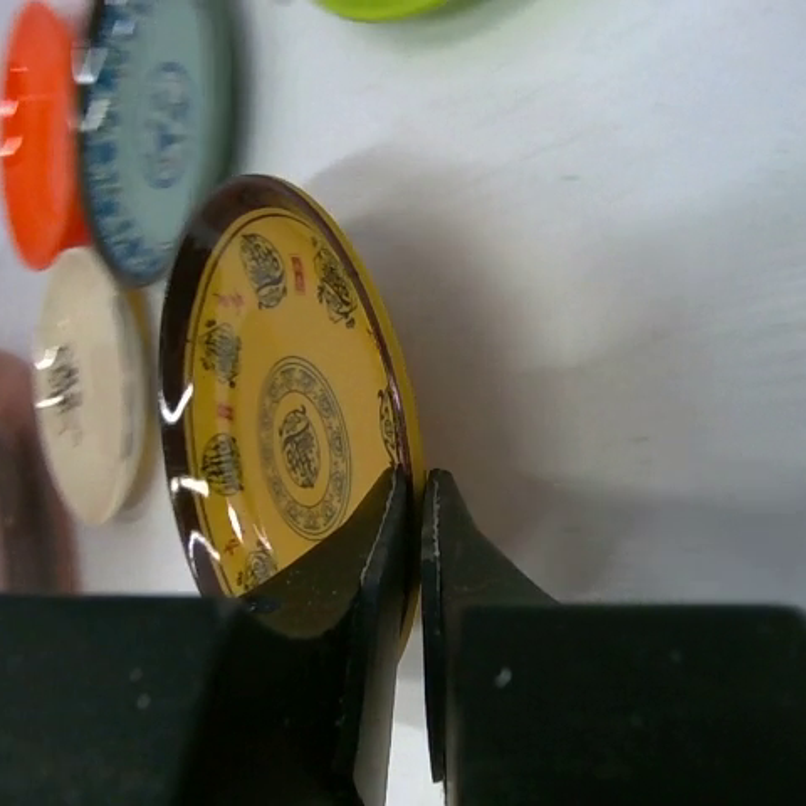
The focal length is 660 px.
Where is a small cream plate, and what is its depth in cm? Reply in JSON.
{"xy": [89, 382], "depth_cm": 38.1}
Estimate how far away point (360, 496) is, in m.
0.18
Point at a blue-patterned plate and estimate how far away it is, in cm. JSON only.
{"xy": [157, 74], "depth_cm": 29.3}
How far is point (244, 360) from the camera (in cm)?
21.4
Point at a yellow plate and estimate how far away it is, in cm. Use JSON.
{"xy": [287, 410], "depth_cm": 19.9}
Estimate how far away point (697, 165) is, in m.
0.13
